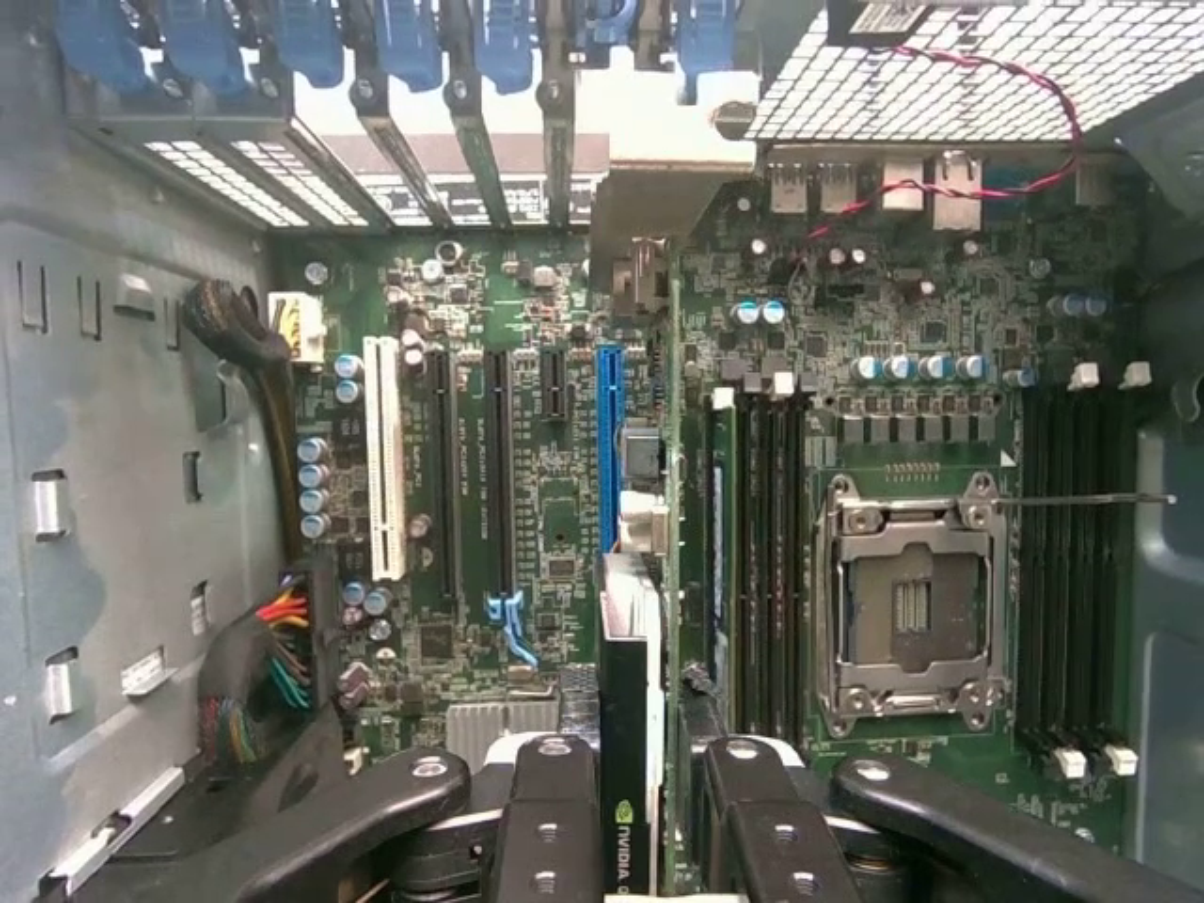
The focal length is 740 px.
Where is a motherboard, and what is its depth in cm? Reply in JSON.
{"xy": [841, 424], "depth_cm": 27.6}
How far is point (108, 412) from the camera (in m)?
0.173
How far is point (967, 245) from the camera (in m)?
0.268
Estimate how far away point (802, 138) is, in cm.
23.6
